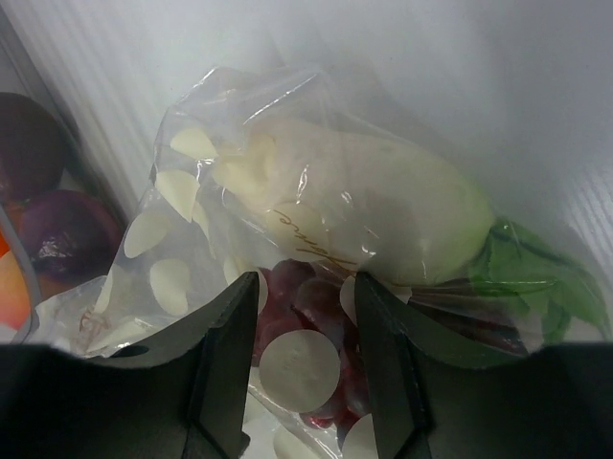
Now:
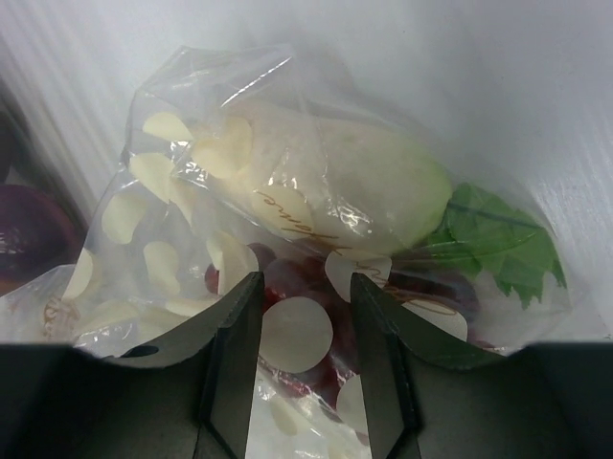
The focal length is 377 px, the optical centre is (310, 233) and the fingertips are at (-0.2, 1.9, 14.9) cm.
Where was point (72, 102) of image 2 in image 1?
[116, 107]
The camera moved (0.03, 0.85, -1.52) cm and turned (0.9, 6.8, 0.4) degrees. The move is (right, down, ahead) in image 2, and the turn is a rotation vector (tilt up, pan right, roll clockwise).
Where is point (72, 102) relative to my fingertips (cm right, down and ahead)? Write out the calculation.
Match in image 1: (116, 107)
Lens distortion: small, but the point shifts too little to triangulate reliably
Depth by eye ≈ 27.2 cm
Right of the camera ≈ -17.5 cm
Down from the camera ≈ -9.6 cm
From the fingertips = (right, down, depth) − fingertips = (-17.5, -9.6, 27.2) − (-0.2, 1.9, 14.9) = (-17.3, -11.5, 12.3) cm
Would closing now pinch that exact spot? no
